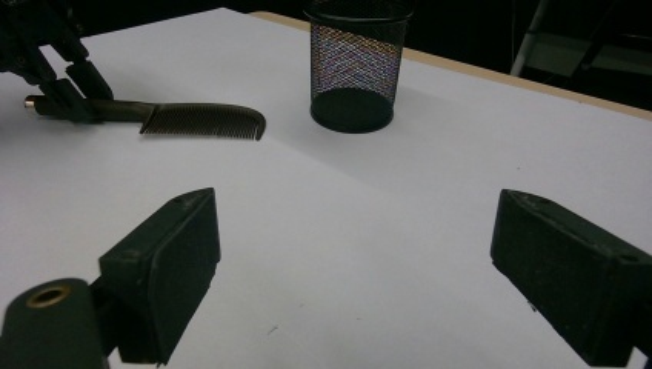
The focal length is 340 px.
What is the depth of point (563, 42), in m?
1.335
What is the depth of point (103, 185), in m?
0.247
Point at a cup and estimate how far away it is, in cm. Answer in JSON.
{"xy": [354, 65], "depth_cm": 26.6}
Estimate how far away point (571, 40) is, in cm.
131.4
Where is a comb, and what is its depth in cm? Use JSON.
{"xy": [205, 117], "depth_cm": 31.4}
